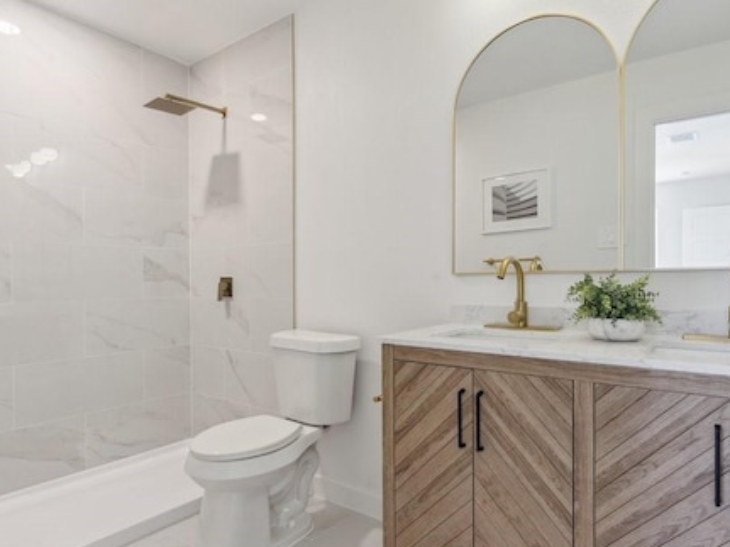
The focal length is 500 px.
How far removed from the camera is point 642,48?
4.92 feet

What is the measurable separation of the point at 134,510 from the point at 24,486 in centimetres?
59

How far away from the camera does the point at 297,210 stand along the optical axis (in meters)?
2.56

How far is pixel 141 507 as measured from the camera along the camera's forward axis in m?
2.37

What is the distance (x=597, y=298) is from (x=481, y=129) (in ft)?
2.66

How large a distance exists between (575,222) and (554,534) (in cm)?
95

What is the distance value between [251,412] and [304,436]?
820mm

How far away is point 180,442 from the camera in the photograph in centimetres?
312

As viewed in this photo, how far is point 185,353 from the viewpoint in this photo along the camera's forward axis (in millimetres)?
3161

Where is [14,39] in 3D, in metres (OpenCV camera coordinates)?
(-1.67, -1.13, 2.43)

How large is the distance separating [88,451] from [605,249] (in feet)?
8.72

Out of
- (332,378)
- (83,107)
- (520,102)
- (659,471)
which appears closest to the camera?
(659,471)

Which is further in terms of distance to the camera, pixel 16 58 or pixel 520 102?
pixel 16 58

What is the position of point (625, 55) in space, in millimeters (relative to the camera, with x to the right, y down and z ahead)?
(856, -717, 1532)

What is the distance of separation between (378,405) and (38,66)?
234 centimetres

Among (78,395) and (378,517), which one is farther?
(78,395)

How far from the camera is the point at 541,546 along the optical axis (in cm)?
130

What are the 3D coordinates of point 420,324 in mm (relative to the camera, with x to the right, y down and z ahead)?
(239, 206, 2082)

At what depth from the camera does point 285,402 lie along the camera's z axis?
91.3 inches

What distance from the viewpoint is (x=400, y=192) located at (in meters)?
2.14

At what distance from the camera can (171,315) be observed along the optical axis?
122 inches

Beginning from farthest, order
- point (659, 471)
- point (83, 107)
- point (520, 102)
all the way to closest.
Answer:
point (83, 107) → point (520, 102) → point (659, 471)

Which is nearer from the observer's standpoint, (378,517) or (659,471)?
(659,471)
